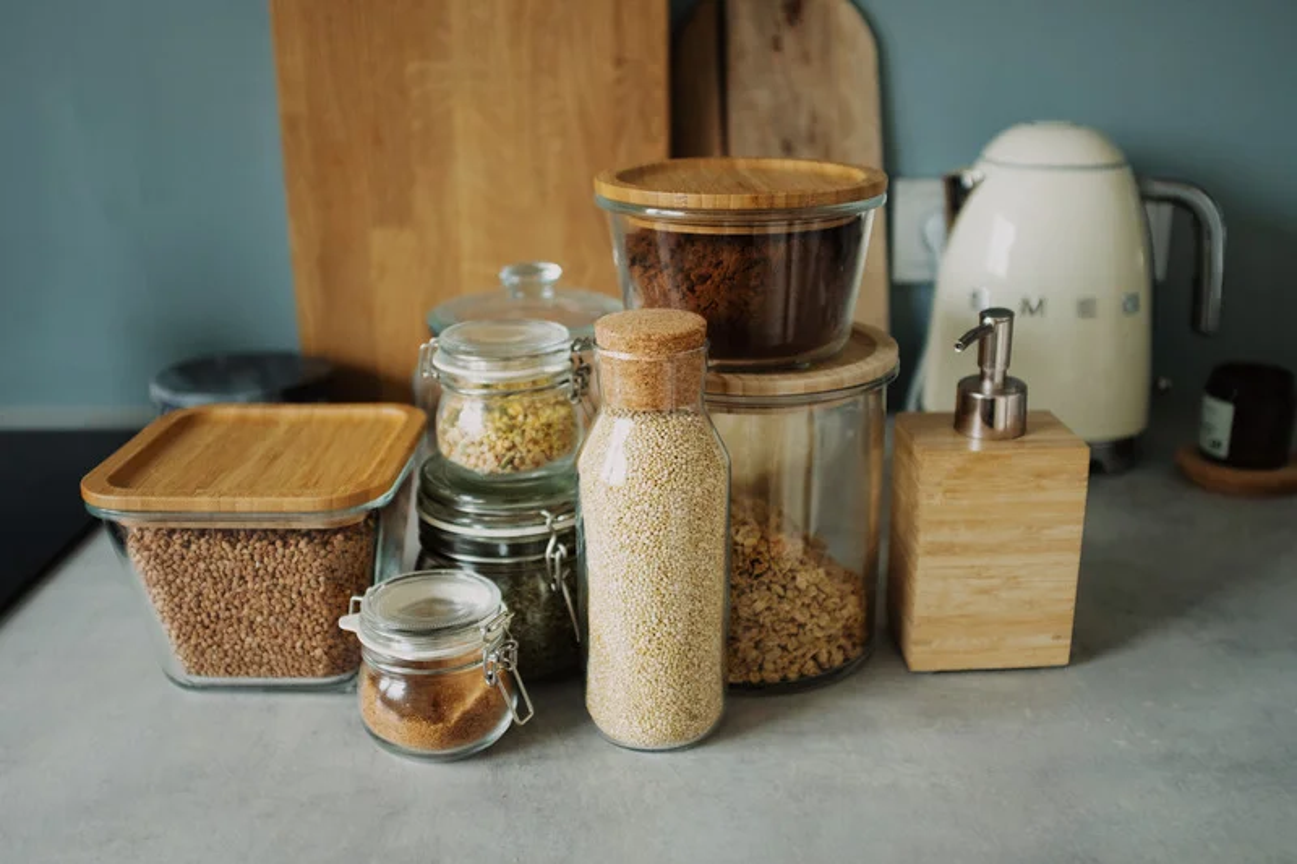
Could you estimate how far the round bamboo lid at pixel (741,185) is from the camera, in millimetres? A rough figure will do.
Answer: 983
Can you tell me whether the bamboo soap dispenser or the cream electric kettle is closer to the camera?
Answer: bamboo soap dispenser
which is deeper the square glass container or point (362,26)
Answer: point (362,26)
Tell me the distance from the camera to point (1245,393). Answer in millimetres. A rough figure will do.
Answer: 1223
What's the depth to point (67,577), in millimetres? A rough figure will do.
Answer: 1128
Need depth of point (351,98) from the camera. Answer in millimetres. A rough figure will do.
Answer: 1256
